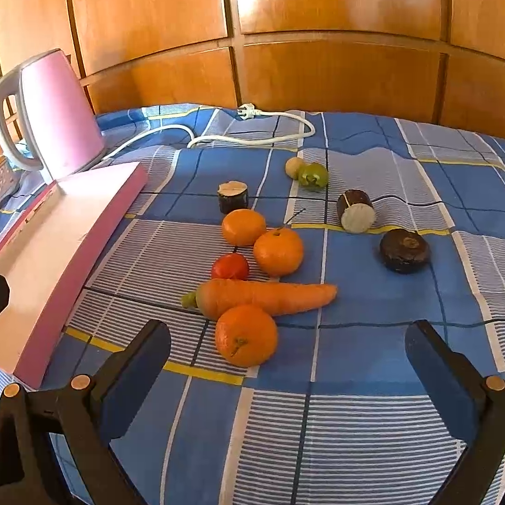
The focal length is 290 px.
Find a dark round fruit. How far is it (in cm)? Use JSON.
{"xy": [404, 249], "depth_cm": 21.7}
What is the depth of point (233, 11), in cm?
38.9
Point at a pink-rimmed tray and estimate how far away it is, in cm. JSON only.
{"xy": [107, 209], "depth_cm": 25.8}
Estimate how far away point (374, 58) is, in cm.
42.3
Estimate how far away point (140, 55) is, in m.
0.440
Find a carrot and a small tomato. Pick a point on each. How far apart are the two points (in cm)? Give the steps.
Carrot: pixel (265, 296), depth ~ 18.5 cm
Small tomato: pixel (230, 266), depth ~ 21.0 cm
Gap in the image plane ~ 3.3 cm
Depth gap = 21.0 - 18.5 = 2.5 cm
Straight-line distance = sqrt(gap in the image plane**2 + depth gap**2) = sqrt(3.3**2 + 2.5**2) = 4.1 cm
